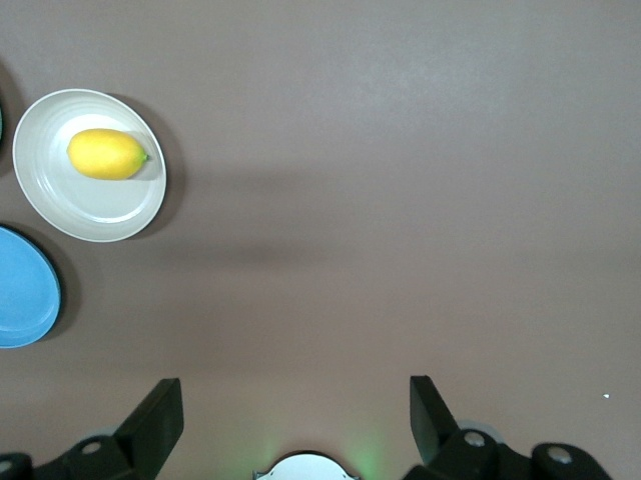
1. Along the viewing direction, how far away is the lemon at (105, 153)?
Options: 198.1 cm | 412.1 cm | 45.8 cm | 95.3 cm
45.8 cm
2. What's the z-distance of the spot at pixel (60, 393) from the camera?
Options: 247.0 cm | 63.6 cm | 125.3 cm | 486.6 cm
63.6 cm
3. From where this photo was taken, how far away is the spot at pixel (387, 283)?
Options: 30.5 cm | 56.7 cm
56.7 cm
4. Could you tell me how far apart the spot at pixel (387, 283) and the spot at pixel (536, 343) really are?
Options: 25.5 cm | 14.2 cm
25.5 cm
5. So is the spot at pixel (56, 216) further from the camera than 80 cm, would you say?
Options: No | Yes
No
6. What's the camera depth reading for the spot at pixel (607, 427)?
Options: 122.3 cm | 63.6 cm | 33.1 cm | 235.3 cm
63.6 cm
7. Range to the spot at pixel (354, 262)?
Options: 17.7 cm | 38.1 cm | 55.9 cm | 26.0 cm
55.9 cm
